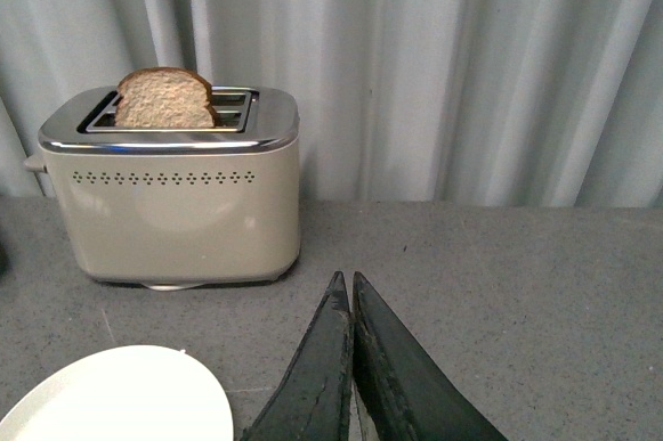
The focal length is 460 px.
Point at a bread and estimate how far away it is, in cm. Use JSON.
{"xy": [162, 96], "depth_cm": 44.4}
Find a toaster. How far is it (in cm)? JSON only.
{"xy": [167, 207], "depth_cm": 43.7}
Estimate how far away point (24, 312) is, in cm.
47.2
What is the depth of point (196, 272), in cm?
48.2
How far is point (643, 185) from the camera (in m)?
0.633
